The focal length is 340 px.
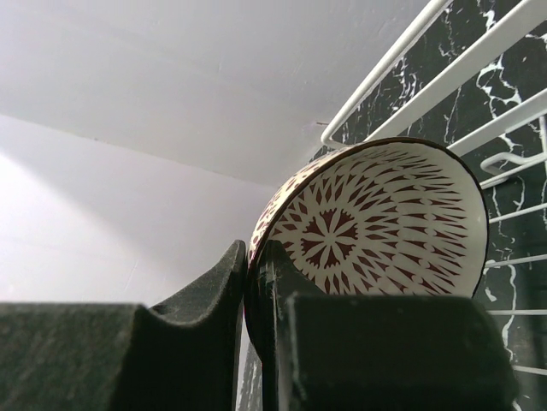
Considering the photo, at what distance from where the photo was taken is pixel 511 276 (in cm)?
22.3

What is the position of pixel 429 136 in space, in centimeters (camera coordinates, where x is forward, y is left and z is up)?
(34.7, -16.1, 7.5)

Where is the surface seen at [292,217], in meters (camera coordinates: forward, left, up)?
(0.163, -0.009, -0.004)

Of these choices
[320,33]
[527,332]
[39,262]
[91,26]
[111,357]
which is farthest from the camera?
[39,262]

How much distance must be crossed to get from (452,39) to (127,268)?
806 mm

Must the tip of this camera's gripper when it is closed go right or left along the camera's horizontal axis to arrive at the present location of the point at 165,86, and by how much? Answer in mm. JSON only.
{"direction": "left", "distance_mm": 198}

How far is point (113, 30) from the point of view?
52.6 centimetres

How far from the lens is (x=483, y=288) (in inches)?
9.48

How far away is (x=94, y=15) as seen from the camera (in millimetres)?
506

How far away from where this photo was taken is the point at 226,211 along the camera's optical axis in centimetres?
94.0

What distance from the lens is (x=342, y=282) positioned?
0.176 metres

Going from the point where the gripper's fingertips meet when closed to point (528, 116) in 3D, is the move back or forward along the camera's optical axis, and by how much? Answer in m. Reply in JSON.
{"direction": "forward", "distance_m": 0.037}

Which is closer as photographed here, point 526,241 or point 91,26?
point 526,241

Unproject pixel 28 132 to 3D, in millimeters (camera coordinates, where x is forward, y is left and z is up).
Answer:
(839, 620, 192)

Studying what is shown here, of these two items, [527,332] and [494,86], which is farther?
[494,86]

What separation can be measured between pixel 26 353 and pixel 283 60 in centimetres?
54.5

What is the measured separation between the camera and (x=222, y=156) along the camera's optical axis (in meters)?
0.854

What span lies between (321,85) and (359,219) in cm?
43.2

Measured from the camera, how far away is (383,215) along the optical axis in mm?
171

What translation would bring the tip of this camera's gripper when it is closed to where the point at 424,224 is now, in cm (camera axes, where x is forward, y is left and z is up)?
(1.9, -8.3, 0.9)

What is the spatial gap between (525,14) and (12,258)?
3.185 ft

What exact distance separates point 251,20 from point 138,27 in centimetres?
18.4

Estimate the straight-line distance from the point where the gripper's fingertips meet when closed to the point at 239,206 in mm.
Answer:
811

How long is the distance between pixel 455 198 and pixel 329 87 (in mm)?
439

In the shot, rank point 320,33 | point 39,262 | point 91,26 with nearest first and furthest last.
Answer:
point 320,33 < point 91,26 < point 39,262

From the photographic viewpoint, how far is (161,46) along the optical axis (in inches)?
21.28

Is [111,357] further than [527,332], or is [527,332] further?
[527,332]
